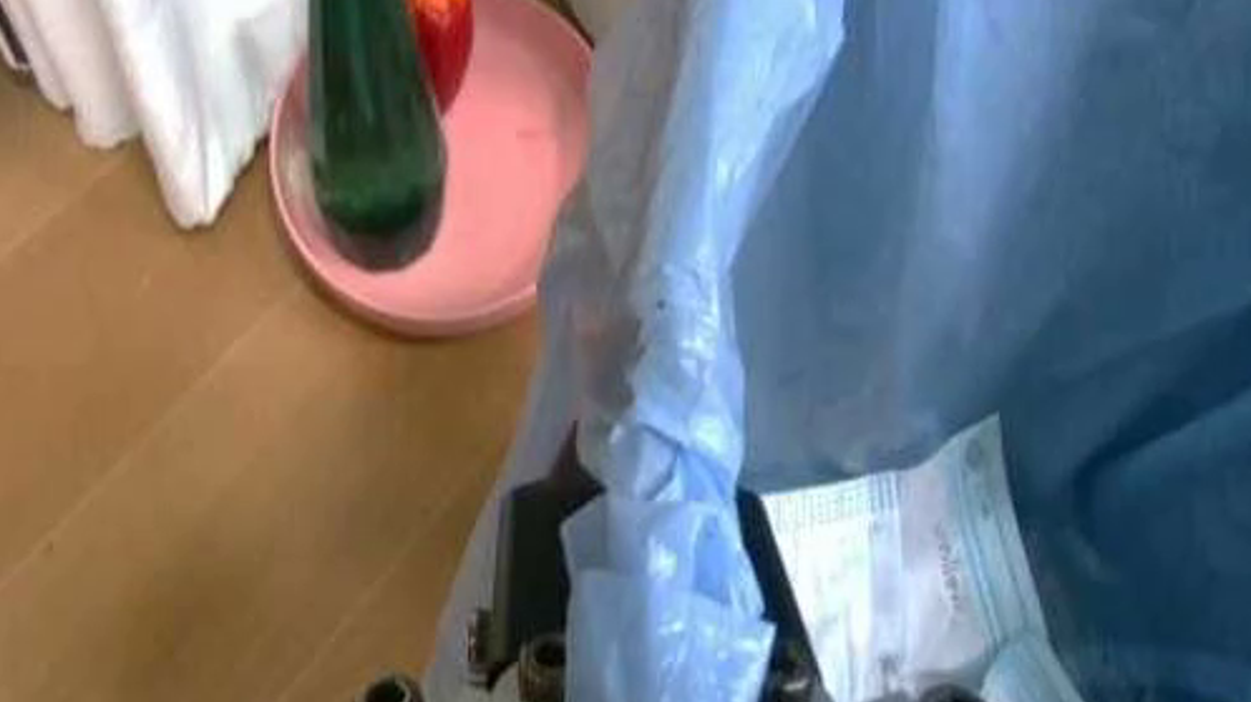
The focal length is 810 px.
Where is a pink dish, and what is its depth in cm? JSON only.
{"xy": [509, 172], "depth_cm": 50.4}
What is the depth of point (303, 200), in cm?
46.9
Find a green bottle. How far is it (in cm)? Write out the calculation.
Pixel: (368, 106)
Edges: (310, 62), (420, 59)
Span in pixels = sqrt((420 - 310)**2 + (62 - 59)**2) = 110 px
Real span ~ 5.5 cm
Depth = focal length * real span / span in pixels = 810 * 5.5 / 110 = 40.5 cm
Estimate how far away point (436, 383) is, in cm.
46.0
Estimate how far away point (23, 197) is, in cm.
48.7
